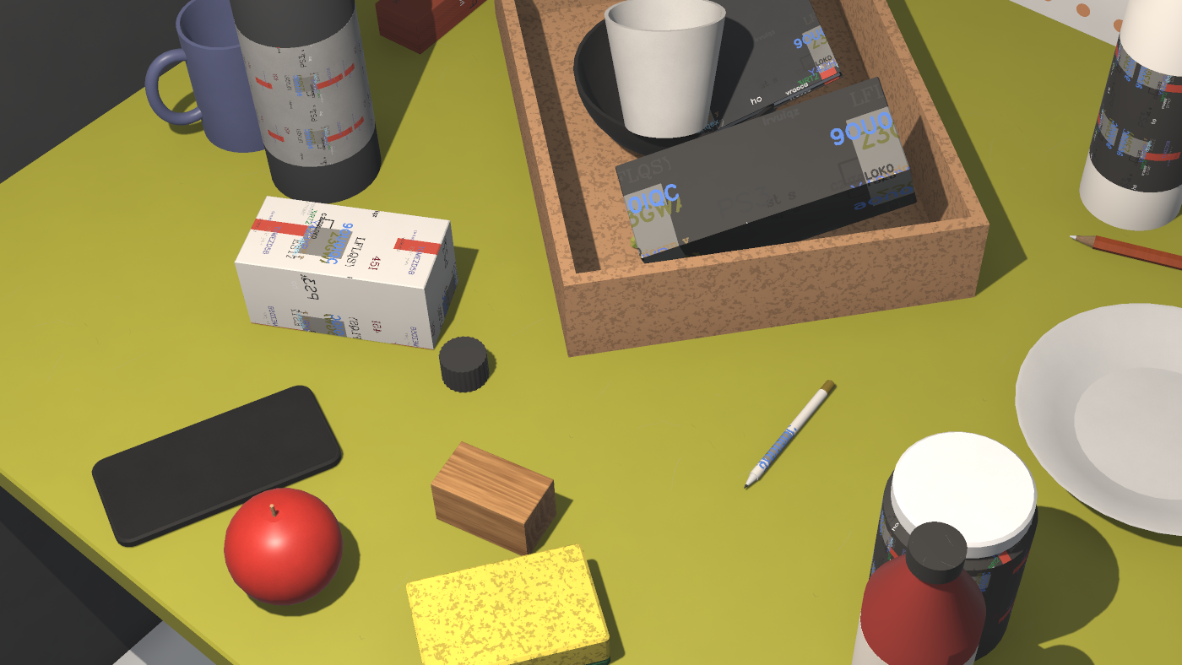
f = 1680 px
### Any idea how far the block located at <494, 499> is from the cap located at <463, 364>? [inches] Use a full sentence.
The real-world distance between the block located at <494, 499> and the cap located at <463, 364> is approximately 5.2 inches.

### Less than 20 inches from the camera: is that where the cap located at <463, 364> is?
no

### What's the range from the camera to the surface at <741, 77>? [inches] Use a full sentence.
The z-distance from the camera to the surface at <741, 77> is 50.4 inches.

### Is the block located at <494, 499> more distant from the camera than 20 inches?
yes

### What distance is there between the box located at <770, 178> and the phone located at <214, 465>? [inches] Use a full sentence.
The box located at <770, 178> and the phone located at <214, 465> are 16.8 inches apart.

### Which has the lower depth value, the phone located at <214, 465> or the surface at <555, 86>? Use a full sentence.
Of the phone located at <214, 465> and the surface at <555, 86>, the lower depth value goes to the phone located at <214, 465>.

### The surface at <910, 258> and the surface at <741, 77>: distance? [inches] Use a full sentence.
The Euclidean distance from the surface at <910, 258> to the surface at <741, 77> measures 8.1 inches.

